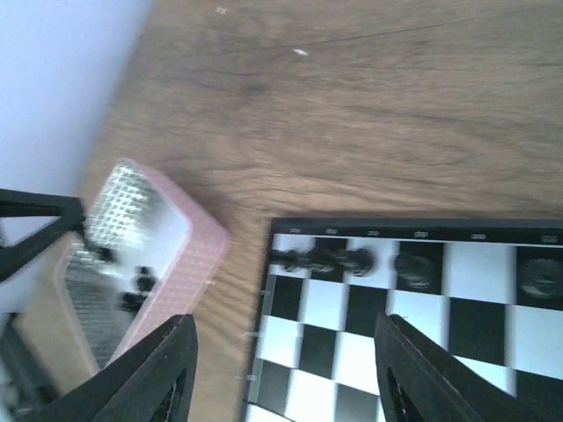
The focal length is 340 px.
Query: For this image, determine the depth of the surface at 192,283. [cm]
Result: 32.1 cm
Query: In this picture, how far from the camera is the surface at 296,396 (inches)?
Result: 9.2 in
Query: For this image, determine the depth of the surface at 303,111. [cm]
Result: 32.3 cm
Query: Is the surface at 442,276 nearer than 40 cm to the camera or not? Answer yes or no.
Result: Yes
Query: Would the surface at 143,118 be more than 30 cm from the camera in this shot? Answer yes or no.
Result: Yes
